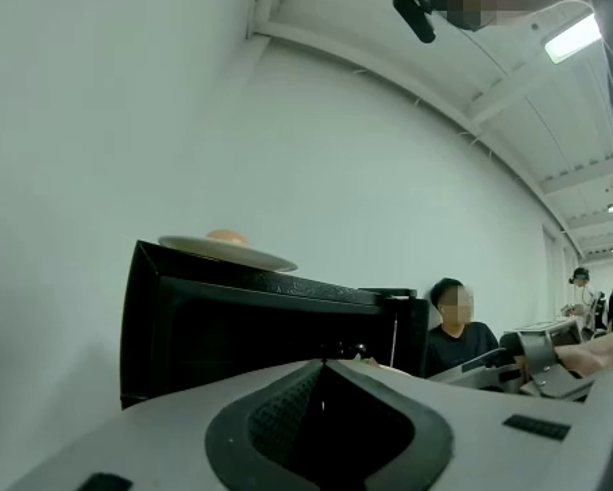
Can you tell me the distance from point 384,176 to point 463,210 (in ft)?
2.487

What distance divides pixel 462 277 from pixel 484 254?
1.228ft

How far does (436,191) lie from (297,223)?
1.030 metres

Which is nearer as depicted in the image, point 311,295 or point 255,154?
point 311,295

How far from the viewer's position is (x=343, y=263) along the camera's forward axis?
1.005m

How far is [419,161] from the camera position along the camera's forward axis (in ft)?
4.158

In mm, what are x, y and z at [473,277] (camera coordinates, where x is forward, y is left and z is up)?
(1221, -1229, -225)

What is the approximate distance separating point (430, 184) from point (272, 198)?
107.3 centimetres

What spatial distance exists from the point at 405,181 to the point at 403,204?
17.2 centimetres

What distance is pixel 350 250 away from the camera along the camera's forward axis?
1.025 m

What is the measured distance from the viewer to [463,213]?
130.3 centimetres

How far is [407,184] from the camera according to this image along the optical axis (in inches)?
47.12

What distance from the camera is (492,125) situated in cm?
134.5

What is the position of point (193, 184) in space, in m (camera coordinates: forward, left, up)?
(0.885, 0.527, 0.288)

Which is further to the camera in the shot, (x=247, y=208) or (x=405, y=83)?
(x=405, y=83)

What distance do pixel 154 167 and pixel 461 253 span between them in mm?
1798

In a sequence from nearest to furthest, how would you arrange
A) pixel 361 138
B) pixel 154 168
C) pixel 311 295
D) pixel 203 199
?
pixel 311 295
pixel 154 168
pixel 203 199
pixel 361 138

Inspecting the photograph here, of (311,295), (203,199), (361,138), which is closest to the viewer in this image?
(311,295)

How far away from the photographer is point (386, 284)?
1040 millimetres

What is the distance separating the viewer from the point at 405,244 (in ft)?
3.655

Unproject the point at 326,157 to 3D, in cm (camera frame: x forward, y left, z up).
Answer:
(108.9, -10.4, 49.0)

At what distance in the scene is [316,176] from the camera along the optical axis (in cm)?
105.4

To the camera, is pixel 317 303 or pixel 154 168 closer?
pixel 317 303
